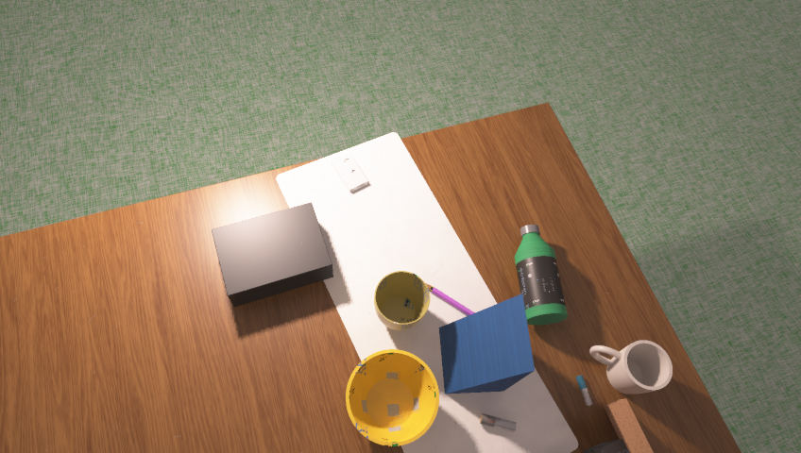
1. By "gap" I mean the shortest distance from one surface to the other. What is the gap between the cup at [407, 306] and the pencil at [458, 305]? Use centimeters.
3.0
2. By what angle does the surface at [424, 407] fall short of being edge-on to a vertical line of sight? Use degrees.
24
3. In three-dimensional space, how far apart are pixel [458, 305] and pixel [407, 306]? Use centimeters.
7.9
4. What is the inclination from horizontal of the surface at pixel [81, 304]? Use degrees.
0
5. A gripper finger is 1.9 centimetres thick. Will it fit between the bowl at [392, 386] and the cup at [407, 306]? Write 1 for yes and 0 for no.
1
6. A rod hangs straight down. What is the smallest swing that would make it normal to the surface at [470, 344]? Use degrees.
61
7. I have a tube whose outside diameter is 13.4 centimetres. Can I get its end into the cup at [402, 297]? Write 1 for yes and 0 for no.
0
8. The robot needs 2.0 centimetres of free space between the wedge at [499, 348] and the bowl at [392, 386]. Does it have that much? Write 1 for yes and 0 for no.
1
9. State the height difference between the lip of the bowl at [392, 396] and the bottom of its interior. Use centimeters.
5.9
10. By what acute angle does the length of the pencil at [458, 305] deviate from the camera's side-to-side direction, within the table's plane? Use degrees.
33
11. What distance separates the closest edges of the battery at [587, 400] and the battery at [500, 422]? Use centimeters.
11.1
